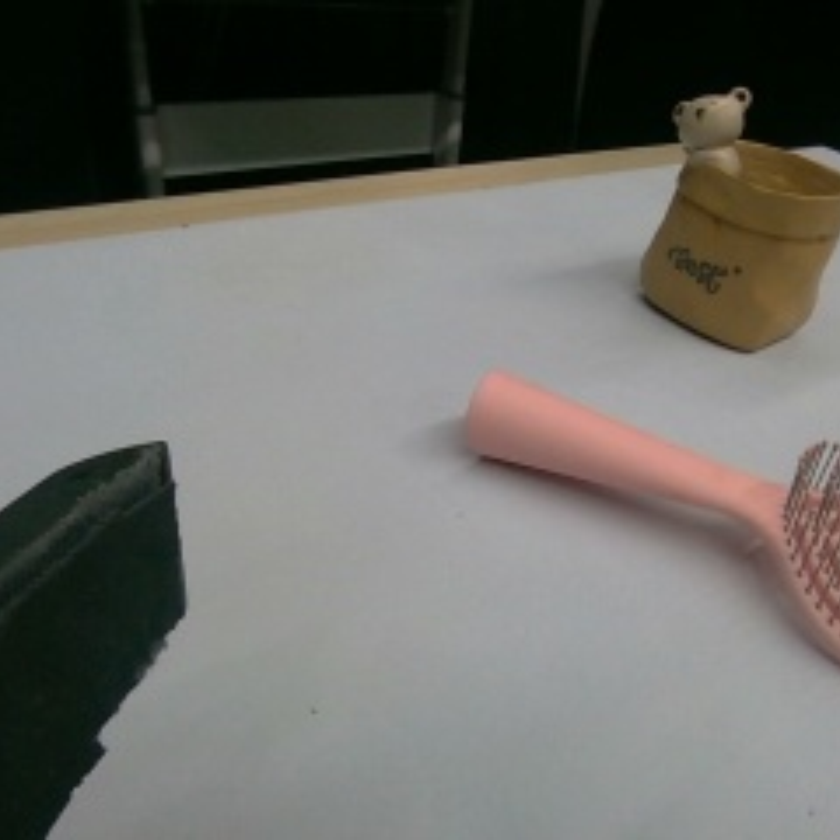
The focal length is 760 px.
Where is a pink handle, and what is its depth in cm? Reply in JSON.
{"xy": [537, 428], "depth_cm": 25.6}
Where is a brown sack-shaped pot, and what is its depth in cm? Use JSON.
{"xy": [736, 253], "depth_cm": 33.8}
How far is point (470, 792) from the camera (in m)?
0.176
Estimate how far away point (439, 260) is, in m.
0.403
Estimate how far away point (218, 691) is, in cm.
18.8
